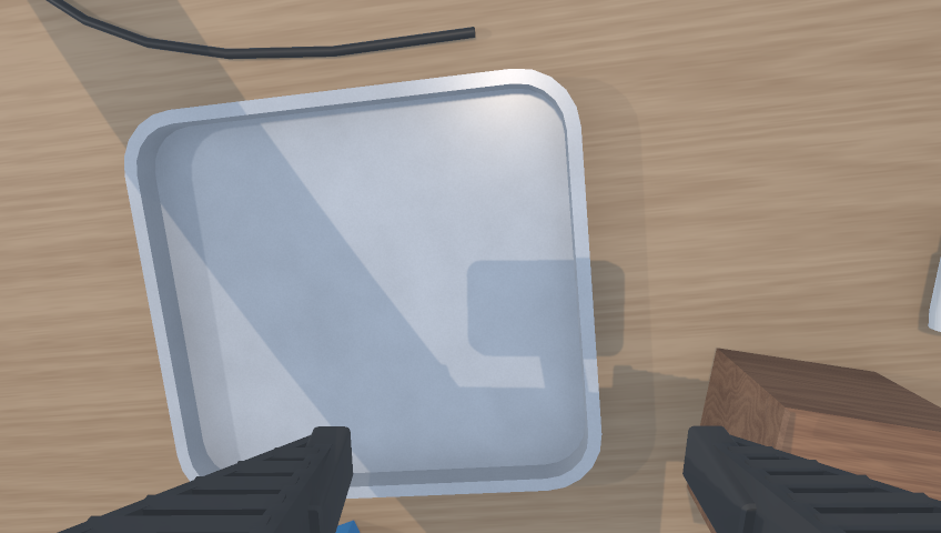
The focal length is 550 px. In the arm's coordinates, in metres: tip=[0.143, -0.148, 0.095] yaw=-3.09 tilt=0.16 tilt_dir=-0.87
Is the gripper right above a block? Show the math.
Block: pixel (827, 418)
Spot straight below the gripper: (520, 309)
Offset right in the image: about 0.088 m
Offset up in the image: about -0.017 m
Image right, in the arm's axes = (cos(yaw), sin(yaw)) = (cos(-3.09), sin(-3.09)) = (-0.999, -0.052)
Image up, in the arm's axes = (-sin(yaw), cos(yaw)) = (0.052, -0.999)
Move = offset right * image right + offset up * image up = 0.088 * (-0.999, -0.052) + (-0.017) * (0.052, -0.999) = (-0.089, 0.012) m
Target = tip + move = (0.143, -0.148) + (-0.089, 0.012) = (0.054, -0.136) m
Distance to move = sqrt((-0.089)^2 + 0.012^2) = 0.090 m
Lined up (within 0.02 m)? 0.090 >= 0.02, so no
